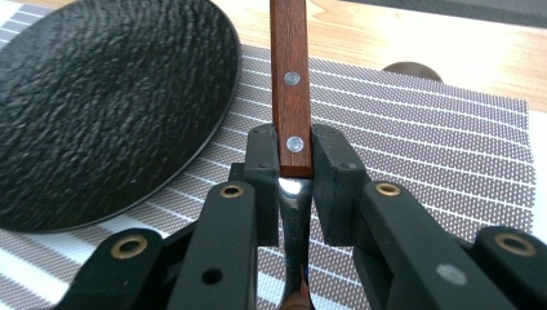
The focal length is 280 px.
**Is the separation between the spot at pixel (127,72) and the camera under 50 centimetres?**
yes

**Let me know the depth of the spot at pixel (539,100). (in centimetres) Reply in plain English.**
The spot at pixel (539,100) is at a depth of 19.4 centimetres.

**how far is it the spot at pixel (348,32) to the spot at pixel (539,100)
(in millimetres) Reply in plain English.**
The distance separating the spot at pixel (348,32) and the spot at pixel (539,100) is roughly 146 millimetres.

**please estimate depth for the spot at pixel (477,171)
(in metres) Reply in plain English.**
The camera sees the spot at pixel (477,171) at a depth of 0.154 metres.

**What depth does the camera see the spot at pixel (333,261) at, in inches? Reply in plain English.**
The distance from the camera to the spot at pixel (333,261) is 5.7 inches.

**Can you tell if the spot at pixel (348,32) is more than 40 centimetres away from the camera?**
no

